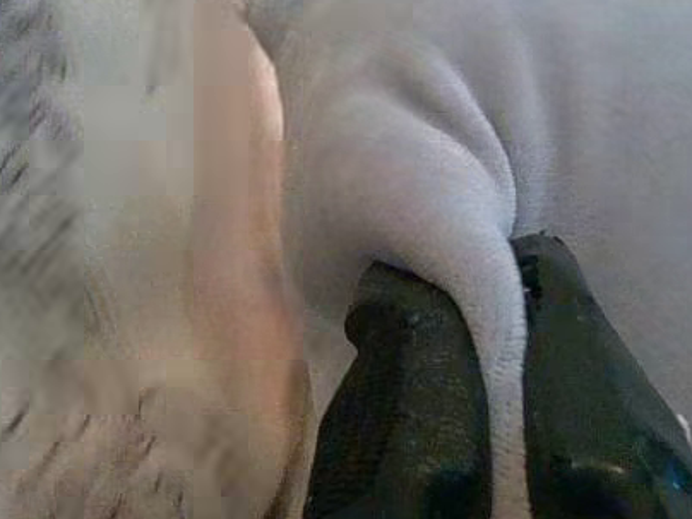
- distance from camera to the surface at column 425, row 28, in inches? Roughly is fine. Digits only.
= 5
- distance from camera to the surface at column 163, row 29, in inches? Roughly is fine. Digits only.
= 19
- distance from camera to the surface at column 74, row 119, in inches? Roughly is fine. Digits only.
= 11
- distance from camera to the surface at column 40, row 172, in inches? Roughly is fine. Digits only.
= 9
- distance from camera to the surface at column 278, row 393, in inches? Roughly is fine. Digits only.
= 15
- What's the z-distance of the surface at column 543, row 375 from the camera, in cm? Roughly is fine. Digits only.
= 7
